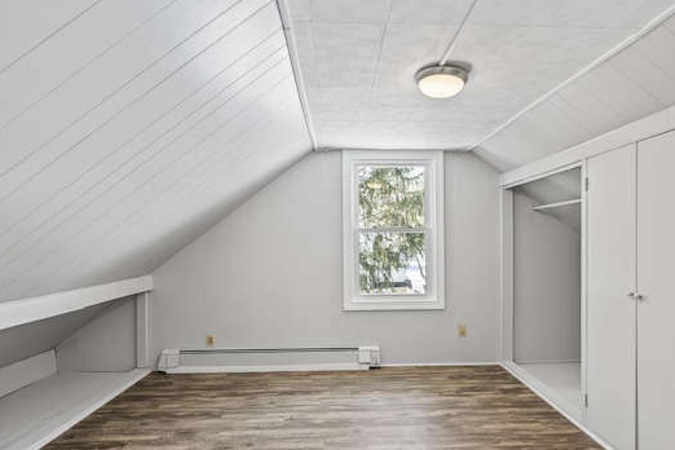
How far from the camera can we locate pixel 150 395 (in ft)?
11.6

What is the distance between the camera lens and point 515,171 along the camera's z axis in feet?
13.1

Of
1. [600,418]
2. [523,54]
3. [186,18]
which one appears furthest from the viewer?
[600,418]

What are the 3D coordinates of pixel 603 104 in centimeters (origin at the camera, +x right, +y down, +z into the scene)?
(149, -68, 239)

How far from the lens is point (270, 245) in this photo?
4.28m

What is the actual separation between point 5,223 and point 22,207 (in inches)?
3.9

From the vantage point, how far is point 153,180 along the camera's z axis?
7.47 feet

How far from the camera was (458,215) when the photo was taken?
431 centimetres

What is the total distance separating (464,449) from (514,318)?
2.03 m

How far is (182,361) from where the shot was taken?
4.18 m

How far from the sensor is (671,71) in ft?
6.24

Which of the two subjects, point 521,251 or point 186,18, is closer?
point 186,18

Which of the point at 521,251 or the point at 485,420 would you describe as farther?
the point at 521,251

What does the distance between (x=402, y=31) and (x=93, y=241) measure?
198cm

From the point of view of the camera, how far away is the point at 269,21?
1.70m

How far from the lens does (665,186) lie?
2096 millimetres

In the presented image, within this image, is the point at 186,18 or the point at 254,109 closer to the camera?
the point at 186,18

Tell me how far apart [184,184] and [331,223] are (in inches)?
74.9

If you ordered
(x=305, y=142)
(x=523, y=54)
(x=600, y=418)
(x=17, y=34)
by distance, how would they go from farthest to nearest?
(x=305, y=142), (x=600, y=418), (x=523, y=54), (x=17, y=34)

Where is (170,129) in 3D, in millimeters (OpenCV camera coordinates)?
(-731, -413, 1916)

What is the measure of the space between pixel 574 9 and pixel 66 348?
4.79 meters

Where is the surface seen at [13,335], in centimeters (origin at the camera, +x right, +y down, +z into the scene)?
(-229, 79, 308)

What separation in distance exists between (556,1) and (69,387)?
171 inches
